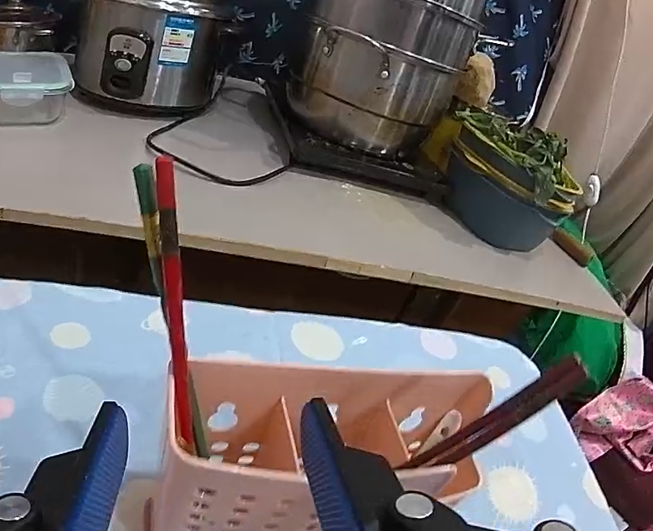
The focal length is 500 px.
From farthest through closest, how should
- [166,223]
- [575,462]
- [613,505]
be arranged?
[613,505], [575,462], [166,223]

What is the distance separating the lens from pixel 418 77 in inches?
26.86

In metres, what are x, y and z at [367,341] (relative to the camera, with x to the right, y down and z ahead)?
(0.044, 0.078, 0.515)

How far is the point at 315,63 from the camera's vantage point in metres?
0.708

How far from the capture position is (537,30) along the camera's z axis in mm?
976

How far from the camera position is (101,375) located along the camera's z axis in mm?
362

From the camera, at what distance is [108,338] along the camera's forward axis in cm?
39.4

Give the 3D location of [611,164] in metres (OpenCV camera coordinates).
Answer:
(0.768, -0.261, 1.149)

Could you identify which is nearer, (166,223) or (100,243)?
(166,223)

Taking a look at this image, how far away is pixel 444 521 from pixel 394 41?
681mm

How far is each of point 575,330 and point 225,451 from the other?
2.844 feet

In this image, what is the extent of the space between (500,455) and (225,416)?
312 mm

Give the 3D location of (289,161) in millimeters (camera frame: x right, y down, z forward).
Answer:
(-52, -155, 740)

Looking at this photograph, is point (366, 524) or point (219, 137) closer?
point (366, 524)

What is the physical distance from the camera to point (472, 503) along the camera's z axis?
0.381 meters

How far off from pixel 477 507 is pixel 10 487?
14.34 inches

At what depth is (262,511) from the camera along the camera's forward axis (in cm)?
21.0

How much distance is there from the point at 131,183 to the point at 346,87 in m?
0.341

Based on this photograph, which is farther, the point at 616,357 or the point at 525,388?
the point at 616,357

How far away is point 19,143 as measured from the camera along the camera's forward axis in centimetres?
53.6

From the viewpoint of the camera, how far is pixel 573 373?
20.3cm

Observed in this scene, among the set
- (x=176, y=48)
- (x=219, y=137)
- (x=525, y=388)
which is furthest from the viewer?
(x=219, y=137)

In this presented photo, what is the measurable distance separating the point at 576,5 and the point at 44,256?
1.152 metres
